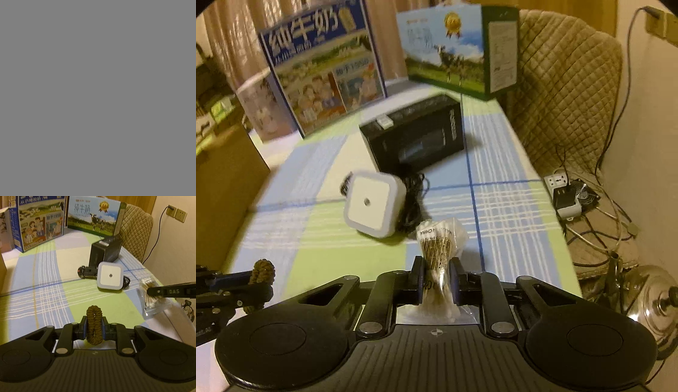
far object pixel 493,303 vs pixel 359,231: pixel 359,231
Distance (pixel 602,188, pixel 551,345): 79.5 cm
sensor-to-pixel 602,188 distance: 62.1 cm
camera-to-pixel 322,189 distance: 31.1 cm
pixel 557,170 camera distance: 67.9 cm
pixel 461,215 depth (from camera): 25.0 cm
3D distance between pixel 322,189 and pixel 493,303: 31.6 cm
